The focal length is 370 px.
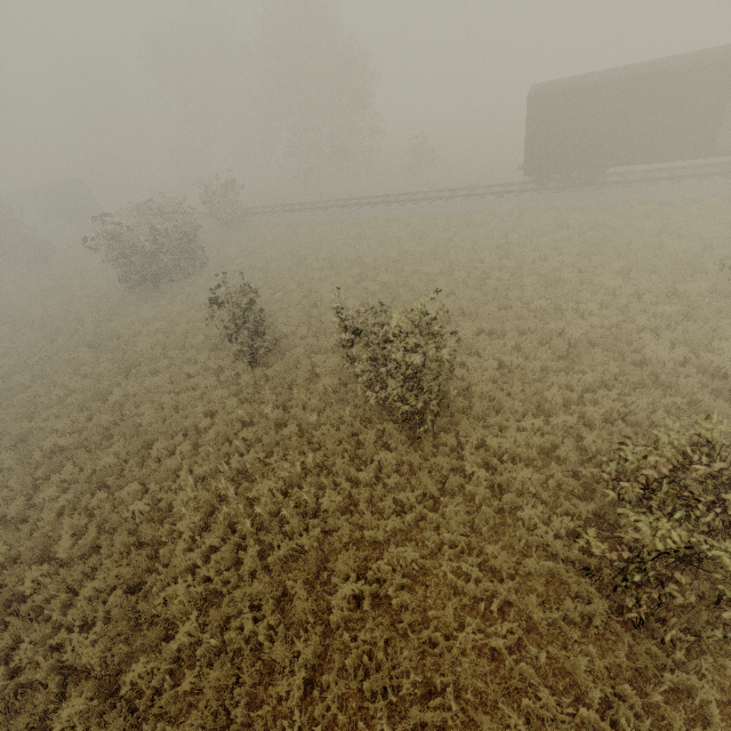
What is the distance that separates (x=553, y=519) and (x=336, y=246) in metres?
19.1

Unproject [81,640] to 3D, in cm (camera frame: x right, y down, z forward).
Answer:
(-558, 540, 719)

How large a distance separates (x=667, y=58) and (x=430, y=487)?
71.0 feet

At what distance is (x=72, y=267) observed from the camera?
30.8 m

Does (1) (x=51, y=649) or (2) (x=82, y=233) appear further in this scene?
(2) (x=82, y=233)

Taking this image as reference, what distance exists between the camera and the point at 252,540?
8016 mm

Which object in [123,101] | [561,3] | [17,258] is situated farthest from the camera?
[561,3]

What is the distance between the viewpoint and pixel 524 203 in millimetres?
20484

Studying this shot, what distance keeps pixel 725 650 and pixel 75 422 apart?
17.8 m

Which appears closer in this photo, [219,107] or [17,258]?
[17,258]

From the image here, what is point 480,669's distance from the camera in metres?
5.87

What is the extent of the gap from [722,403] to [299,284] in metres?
16.7

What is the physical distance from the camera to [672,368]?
9.70 meters

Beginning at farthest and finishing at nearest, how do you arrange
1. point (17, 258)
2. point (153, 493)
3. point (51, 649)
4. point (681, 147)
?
1. point (17, 258)
2. point (681, 147)
3. point (153, 493)
4. point (51, 649)

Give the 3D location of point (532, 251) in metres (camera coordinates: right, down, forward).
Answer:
(7.73, -5.25, 16.88)

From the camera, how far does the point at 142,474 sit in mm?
10656

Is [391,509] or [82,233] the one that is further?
[82,233]

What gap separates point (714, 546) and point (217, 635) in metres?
8.32
